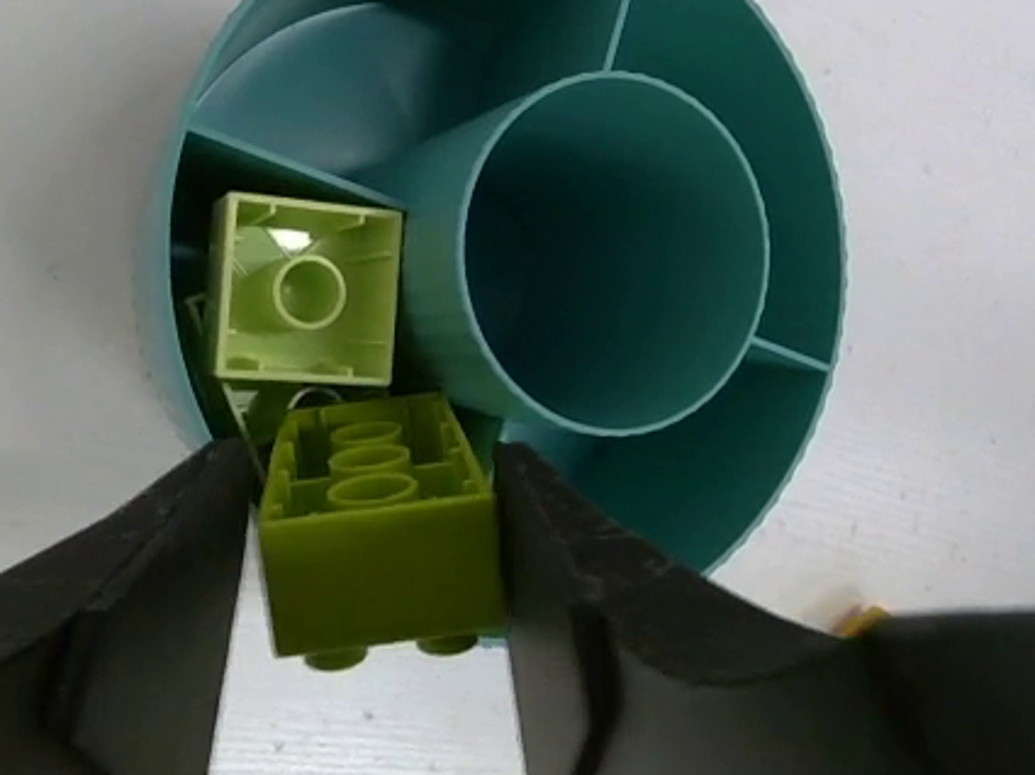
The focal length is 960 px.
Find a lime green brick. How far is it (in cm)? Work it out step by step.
Location: (376, 520)
Edge pixels: (262, 544), (496, 513)
Apparent size = sqrt((496 - 262)**2 + (544 - 513)**2) = 236 px
Actual size ~ 3.0 cm
Depth = focal length * actual size / apparent size = 960 * 3.0 / 236 = 12.2 cm
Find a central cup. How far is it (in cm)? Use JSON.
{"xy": [614, 247], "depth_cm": 20.8}
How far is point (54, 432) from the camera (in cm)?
23.9
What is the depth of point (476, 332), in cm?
15.2
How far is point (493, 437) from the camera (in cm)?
17.4
